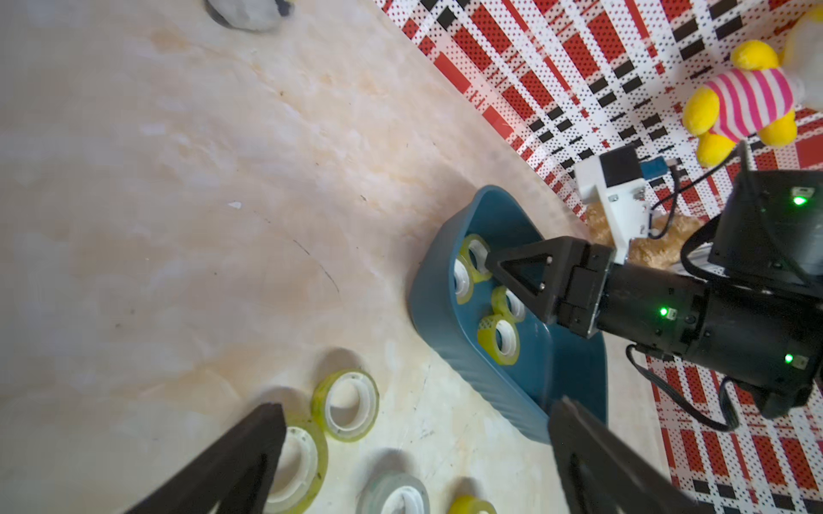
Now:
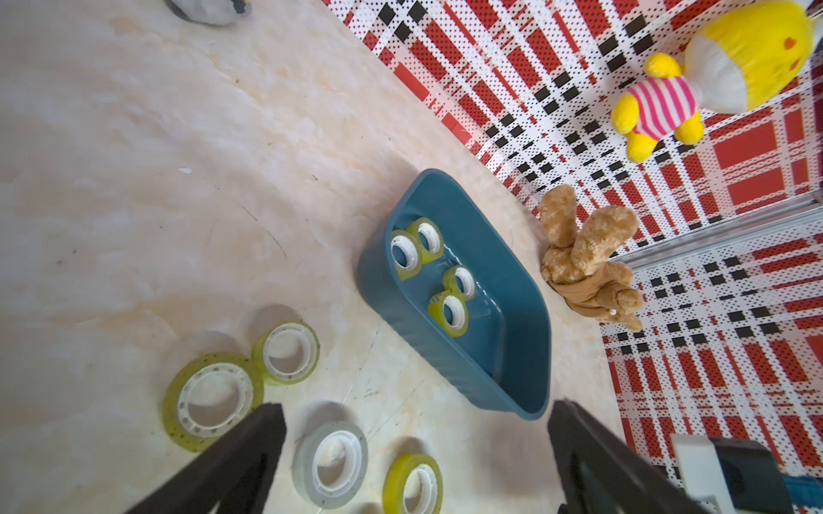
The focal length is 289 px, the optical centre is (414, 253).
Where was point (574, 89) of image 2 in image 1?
[636, 79]
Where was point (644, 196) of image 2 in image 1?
[702, 196]
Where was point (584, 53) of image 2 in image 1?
[655, 39]
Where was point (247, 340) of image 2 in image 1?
[306, 391]
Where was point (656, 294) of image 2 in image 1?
hidden
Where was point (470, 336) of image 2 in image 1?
[520, 362]
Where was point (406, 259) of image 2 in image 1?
[456, 282]
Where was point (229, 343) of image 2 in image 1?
[289, 396]
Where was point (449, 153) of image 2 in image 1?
[491, 151]
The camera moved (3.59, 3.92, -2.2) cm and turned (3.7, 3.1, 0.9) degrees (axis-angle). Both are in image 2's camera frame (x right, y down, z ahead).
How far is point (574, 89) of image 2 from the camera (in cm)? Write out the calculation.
Same point in image 1: (636, 79)
Lens distortion: small, but non-square pixels can throw off triangulation
Depth by eye ≈ 48.3 cm
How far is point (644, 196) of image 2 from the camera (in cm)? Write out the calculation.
Same point in image 1: (702, 196)
Lens distortion: small
Corrected for the turn = (702, 196) rotated by (-3.7, -3.1, -0.9) degrees = (669, 213)
Shift in x = 669 − 644 = 25 px
Pixels from centre = 669 − 414 = 255 px
Depth = (focal length × move right − pixels from centre × move ahead) ÷ shift = (289 × 3.59 − 255 × (-2.2)) ÷ 25 = (1037.51 − (-561)) ÷ 25 = 1598.51 ÷ 25 = 63.9 cm
